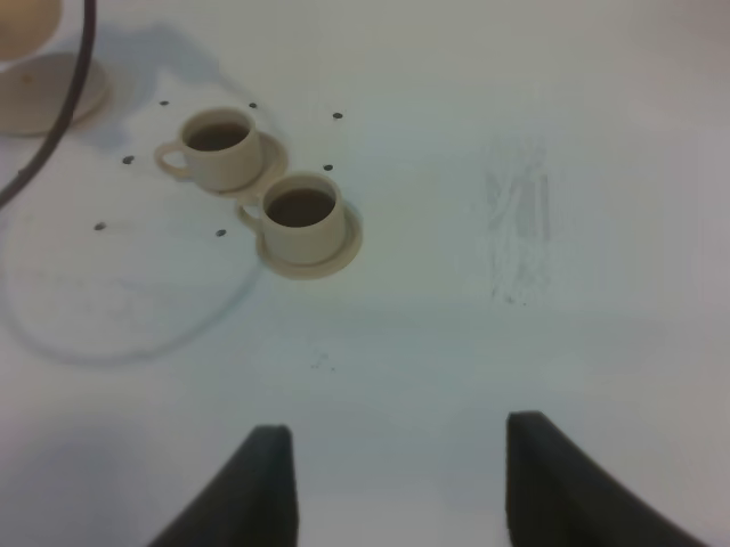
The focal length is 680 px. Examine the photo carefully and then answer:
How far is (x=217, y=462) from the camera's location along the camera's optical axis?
397 millimetres

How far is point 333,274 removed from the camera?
48.2 centimetres

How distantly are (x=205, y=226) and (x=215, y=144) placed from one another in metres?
0.068

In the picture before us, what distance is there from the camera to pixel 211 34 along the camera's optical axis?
69.6 centimetres

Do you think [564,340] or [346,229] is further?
[346,229]

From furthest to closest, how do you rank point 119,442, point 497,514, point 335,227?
point 335,227 > point 497,514 > point 119,442

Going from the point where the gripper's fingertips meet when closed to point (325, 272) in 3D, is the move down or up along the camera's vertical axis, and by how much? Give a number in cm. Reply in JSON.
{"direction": "up", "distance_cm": 3.4}

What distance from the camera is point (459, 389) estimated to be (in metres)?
0.416

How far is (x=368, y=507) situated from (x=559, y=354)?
0.150m

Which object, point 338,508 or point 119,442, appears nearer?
point 119,442

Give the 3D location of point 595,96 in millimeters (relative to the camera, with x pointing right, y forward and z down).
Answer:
(198, 587, -154)

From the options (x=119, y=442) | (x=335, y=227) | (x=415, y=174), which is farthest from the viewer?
(x=415, y=174)

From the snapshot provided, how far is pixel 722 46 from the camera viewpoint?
0.619 m

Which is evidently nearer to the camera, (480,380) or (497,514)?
(497,514)

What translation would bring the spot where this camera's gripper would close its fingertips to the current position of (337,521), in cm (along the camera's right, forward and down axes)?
(-1.8, 25.1, 10.0)

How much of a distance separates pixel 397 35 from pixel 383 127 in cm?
13.9

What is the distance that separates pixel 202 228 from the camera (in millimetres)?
521

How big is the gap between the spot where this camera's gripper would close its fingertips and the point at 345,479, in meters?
0.278

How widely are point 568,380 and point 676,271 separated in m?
0.117

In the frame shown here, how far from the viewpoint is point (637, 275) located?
461 mm

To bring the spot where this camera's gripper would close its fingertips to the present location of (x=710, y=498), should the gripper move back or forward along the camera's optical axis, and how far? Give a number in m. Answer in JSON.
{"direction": "back", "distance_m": 0.021}

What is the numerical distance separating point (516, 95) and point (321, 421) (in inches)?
13.57

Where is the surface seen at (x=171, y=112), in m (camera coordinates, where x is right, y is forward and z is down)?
(-0.170, 0.618, -0.148)

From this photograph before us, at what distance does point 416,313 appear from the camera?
0.454m

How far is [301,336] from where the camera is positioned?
449 millimetres

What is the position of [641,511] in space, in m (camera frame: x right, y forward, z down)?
(0.037, 0.092, 0.031)

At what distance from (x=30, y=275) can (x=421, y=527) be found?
1.092 ft
